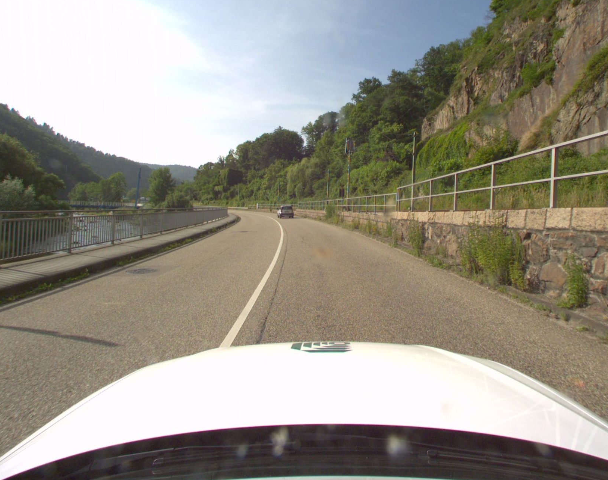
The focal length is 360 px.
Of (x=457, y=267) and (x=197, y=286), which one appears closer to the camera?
(x=197, y=286)

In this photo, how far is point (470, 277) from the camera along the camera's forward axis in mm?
7392

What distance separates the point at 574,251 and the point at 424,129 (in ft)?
203

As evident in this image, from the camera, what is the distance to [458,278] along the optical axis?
7533mm

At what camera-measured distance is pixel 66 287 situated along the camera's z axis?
24.8 ft

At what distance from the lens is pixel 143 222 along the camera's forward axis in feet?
50.8

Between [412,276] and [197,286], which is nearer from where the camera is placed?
[197,286]

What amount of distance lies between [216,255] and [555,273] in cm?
939

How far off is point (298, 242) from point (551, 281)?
10769 mm

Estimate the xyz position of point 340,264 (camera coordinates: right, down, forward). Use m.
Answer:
(0.99, 0.61, 9.65)

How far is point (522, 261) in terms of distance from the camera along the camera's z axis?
6.35 m

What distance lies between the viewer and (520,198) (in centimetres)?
1842

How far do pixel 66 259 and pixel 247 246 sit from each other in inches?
250

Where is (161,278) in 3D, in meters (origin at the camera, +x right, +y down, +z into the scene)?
(-3.17, 0.82, 8.35)

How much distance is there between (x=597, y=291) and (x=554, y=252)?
0.94 m

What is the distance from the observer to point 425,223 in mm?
11648

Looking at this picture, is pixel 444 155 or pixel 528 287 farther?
pixel 444 155

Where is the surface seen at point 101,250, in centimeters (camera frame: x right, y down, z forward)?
(-623, 28, 1151)

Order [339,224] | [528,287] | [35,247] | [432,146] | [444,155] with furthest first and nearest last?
[432,146] > [444,155] > [339,224] > [35,247] > [528,287]

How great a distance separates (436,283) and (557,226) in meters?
2.31

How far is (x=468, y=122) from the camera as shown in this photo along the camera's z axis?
3767 cm

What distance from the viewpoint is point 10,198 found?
156ft

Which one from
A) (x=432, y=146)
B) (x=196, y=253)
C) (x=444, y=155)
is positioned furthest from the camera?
(x=432, y=146)
